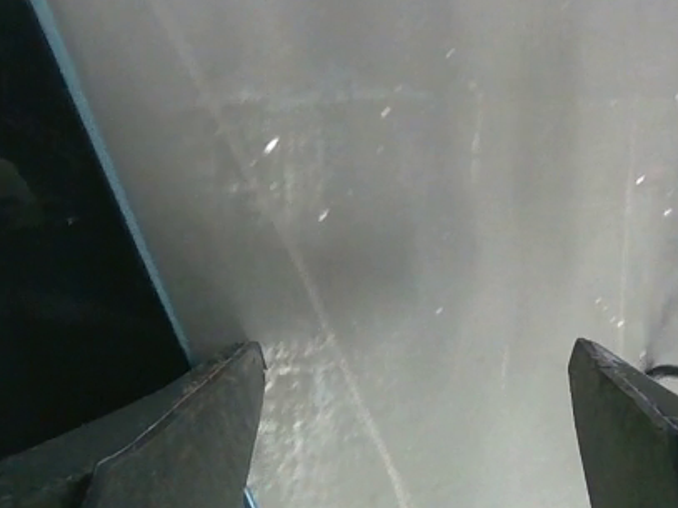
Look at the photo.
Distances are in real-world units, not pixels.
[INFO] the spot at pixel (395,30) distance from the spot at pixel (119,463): 113 millimeters
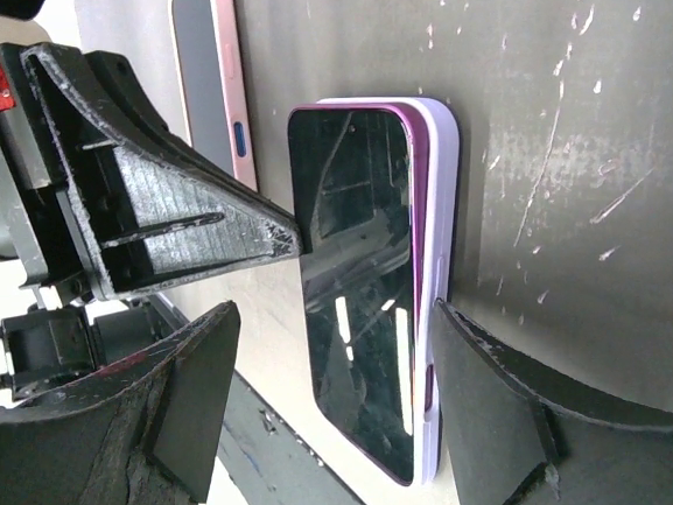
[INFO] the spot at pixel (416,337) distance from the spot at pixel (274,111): 141 millimeters
